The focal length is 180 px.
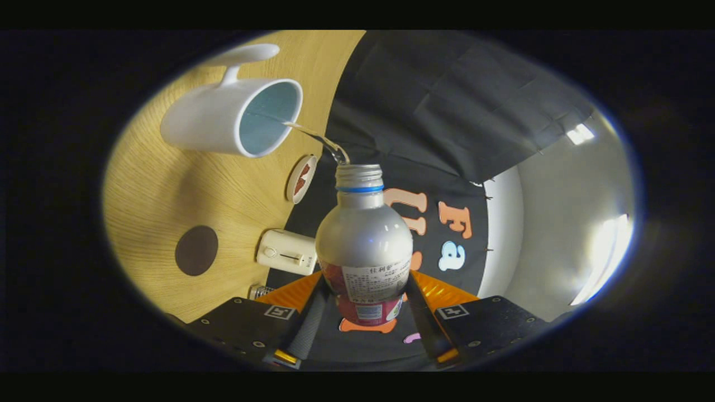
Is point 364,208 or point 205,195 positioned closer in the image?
point 364,208

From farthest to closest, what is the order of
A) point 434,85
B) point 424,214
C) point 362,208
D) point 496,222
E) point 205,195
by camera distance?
point 496,222, point 424,214, point 434,85, point 205,195, point 362,208

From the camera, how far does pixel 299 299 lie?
0.307ft

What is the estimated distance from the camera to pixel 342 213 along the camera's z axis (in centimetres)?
10.6

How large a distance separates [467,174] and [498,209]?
810 millimetres

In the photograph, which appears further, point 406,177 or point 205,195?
point 406,177

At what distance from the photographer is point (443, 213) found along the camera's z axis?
1.11 metres

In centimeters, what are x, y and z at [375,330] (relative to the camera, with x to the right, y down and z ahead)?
(6.9, 76.1, 78.2)

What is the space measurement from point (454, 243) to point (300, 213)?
0.96 meters

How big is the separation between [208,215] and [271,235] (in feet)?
1.08

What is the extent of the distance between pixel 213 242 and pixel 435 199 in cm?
117.0

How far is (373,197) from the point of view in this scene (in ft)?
0.34

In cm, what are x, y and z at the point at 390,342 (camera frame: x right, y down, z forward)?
(15.9, 89.9, 77.8)

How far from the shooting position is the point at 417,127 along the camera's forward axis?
887 mm

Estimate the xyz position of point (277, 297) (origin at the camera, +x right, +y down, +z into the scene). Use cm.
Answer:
(-5.3, 6.3, 9.2)

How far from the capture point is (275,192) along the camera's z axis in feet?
1.65

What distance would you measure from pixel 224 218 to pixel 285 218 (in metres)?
0.52

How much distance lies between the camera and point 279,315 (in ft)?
0.22

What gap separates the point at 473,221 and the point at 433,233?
0.41m

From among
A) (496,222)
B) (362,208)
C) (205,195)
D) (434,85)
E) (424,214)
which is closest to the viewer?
(362,208)

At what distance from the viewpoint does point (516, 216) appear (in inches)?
63.89

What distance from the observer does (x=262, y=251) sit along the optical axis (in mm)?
490

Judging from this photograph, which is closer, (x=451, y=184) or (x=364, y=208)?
(x=364, y=208)
